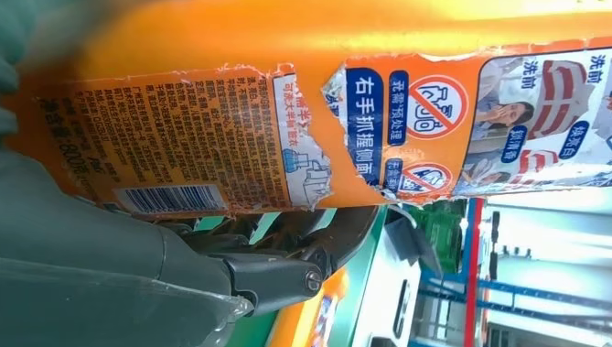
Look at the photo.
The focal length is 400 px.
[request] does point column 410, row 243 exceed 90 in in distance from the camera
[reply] No.
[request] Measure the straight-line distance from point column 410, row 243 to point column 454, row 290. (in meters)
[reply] 1.822 m.
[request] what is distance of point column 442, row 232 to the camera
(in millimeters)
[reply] 2688 mm.
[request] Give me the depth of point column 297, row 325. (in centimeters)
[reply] 48.0 cm.
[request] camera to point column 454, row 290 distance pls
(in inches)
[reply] 102.7 in.
